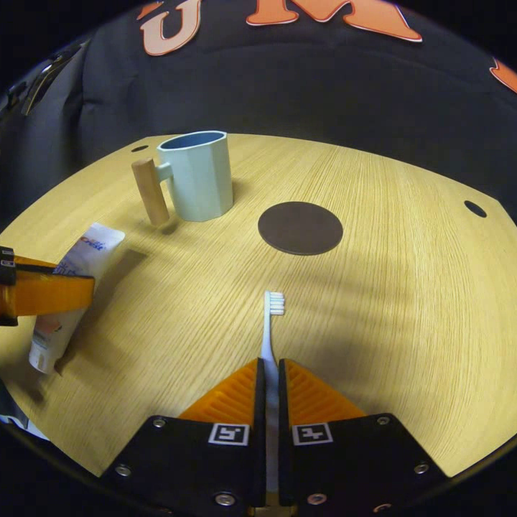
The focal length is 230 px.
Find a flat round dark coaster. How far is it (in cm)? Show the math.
Position in the image: (300, 227)
Opposite edges: (258, 228), (342, 228)
Size in the image = 342 - 258 = 84 px
True size ~ 9.1 cm
Distance = focal length * true size / size in the image = 230 * 9.1 / 84 = 24.9 cm
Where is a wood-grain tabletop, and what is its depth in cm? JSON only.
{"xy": [416, 301], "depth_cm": 17.0}
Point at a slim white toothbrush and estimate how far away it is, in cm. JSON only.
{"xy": [268, 344], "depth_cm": 14.9}
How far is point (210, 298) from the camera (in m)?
0.179
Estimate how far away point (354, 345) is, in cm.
14.9
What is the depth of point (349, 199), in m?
0.278
